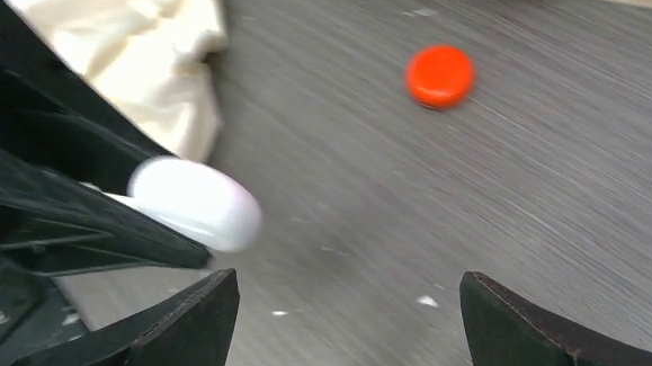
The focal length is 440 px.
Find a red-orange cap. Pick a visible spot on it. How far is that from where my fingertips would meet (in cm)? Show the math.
Where the fingertips would meet: pixel (347, 281), depth ≈ 14.9 cm
Red-orange cap: pixel (441, 73), depth ≈ 32.6 cm
Forward = object depth - fingertip depth = 32.6 - 14.9 = 17.7 cm
Right of the fingertips ≈ 6.7 cm
Down from the fingertips ≈ -13.2 cm
Total distance = sqrt(forward^2 + right^2 + down^2) = sqrt(17.7^2 + 6.7^2 + (-13.2)^2) = 23.1 cm
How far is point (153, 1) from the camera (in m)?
0.375
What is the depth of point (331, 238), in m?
0.330
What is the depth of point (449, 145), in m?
0.329
